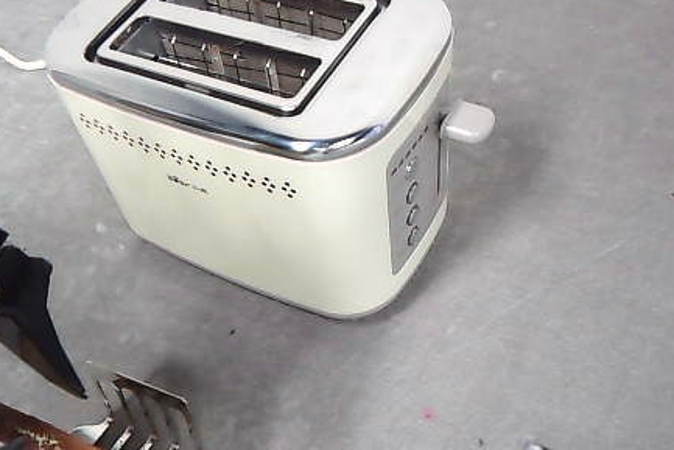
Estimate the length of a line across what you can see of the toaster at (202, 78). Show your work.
True size ≈ 27.2 cm
Edges: (67, 17), (446, 189)
Size in pixels = sqrt((446 - 67)^2 + (189 - 17)^2) = 416 px
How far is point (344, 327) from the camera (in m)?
0.509
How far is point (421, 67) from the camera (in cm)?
37.9
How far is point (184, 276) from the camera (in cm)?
56.0
